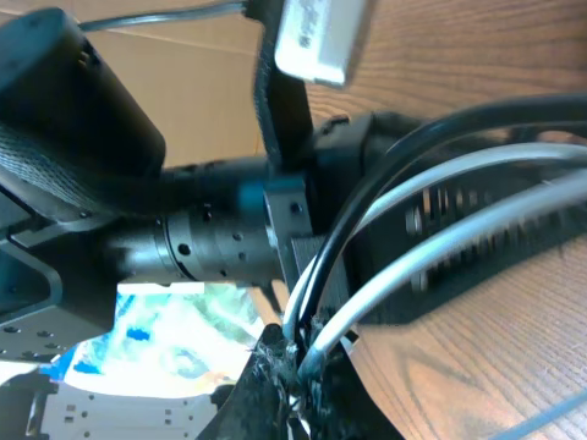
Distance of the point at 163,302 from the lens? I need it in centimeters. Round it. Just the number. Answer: 108
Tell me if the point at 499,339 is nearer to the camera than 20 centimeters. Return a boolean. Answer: false
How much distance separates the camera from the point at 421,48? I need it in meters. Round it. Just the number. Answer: 0.38
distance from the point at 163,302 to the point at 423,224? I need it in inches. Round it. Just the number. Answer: 42
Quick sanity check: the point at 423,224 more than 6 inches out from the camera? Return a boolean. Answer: false
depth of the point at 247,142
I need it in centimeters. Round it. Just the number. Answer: 100
